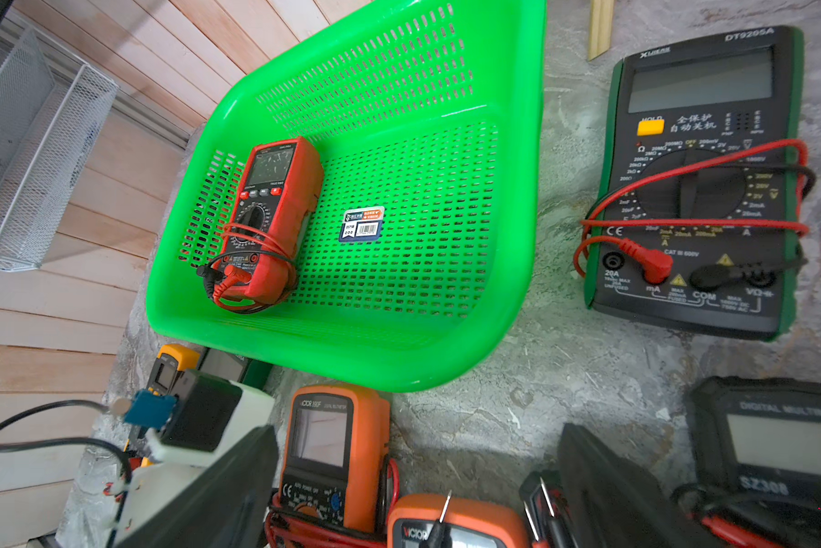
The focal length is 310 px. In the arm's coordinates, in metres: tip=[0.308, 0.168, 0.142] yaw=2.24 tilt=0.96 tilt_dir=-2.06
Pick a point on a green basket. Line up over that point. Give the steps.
Green basket: at (408, 92)
Where the gripper would land: (521, 423)
Error right in the picture ≈ -0.066 m
Error up in the picture ≈ 0.270 m
Picture right, in the arm's axes = (cos(yaw), sin(yaw)) = (cos(2.24), sin(2.24)) = (-0.620, 0.784)
Picture up, in the arm's axes = (-sin(yaw), cos(yaw)) = (-0.784, -0.620)
Move = error right * picture right + error up * picture up = -0.066 * (-0.620, 0.784) + 0.270 * (-0.784, -0.620) = (-0.171, -0.219) m
New position = tip + move = (0.308, 0.168) + (-0.171, -0.219) = (0.137, -0.051) m
Length of the move = sqrt((-0.171)^2 + (-0.219)^2) = 0.278 m
Already lined up (within 0.02 m)? 0.278 >= 0.02, so no
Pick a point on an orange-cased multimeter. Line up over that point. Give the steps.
Orange-cased multimeter: at (339, 417)
Where the gripper would land: (521, 423)
Error right in the picture ≈ -0.113 m
Error up in the picture ≈ 0.002 m
Picture right, in the arm's axes = (cos(yaw), sin(yaw)) = (cos(2.24), sin(2.24)) = (-0.620, 0.784)
Picture up, in the arm's axes = (-sin(yaw), cos(yaw)) = (-0.784, -0.620)
Move = error right * picture right + error up * picture up = -0.113 * (-0.620, 0.784) + 0.002 * (-0.784, -0.620) = (0.068, -0.090) m
New position = tip + move = (0.308, 0.168) + (0.068, -0.090) = (0.376, 0.078) m
Length of the move = sqrt(0.068^2 + (-0.090)^2) = 0.113 m
Already lined up (within 0.02 m)? 0.113 >= 0.02, so no
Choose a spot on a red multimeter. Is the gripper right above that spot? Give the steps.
Red multimeter: at (281, 181)
Where the gripper would land: (521, 423)
Error right in the picture ≈ -0.212 m
Error up in the picture ≈ 0.215 m
Picture right, in the arm's axes = (cos(yaw), sin(yaw)) = (cos(2.24), sin(2.24)) = (-0.620, 0.784)
Picture up, in the arm's axes = (-sin(yaw), cos(yaw)) = (-0.784, -0.620)
Move = error right * picture right + error up * picture up = -0.212 * (-0.620, 0.784) + 0.215 * (-0.784, -0.620) = (-0.037, -0.300) m
New position = tip + move = (0.308, 0.168) + (-0.037, -0.300) = (0.271, -0.132) m
Length of the move = sqrt((-0.037)^2 + (-0.300)^2) = 0.302 m
Lined up (within 0.02 m)? 0.302 >= 0.02, so no
